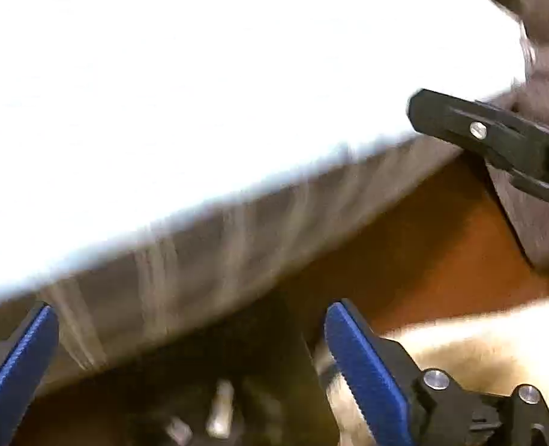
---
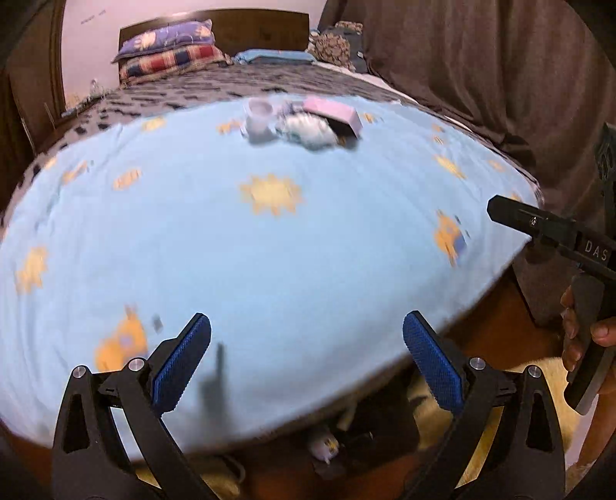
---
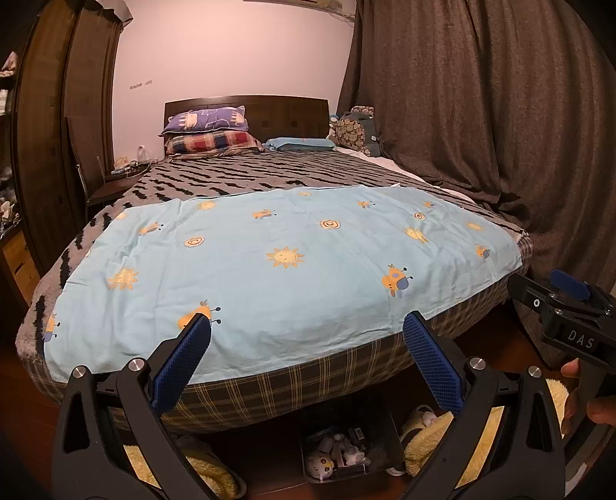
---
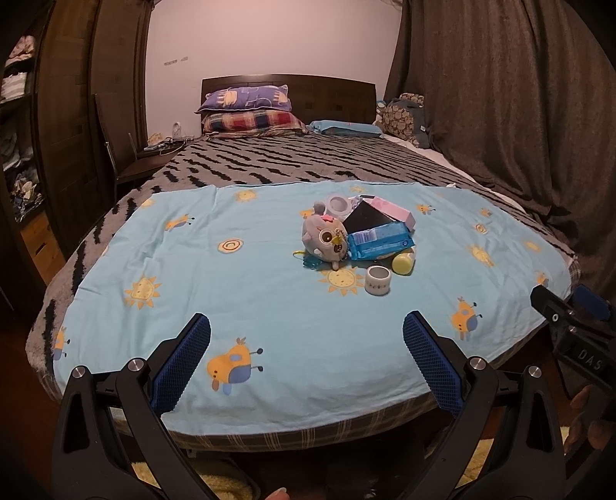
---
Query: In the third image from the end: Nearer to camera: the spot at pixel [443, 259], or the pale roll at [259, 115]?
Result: The spot at pixel [443, 259].
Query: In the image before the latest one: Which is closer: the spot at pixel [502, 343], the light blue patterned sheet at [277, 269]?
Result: The light blue patterned sheet at [277, 269].
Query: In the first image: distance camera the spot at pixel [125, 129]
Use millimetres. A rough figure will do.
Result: 110 mm.
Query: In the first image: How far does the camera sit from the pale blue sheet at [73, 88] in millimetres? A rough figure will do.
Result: 98 mm.
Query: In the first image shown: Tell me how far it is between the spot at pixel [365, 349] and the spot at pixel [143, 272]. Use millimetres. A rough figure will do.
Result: 88 mm.
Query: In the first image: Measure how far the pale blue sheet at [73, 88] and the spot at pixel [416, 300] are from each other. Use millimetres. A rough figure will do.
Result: 774 mm.
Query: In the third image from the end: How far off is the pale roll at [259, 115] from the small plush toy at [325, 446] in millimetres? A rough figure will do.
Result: 596 mm.
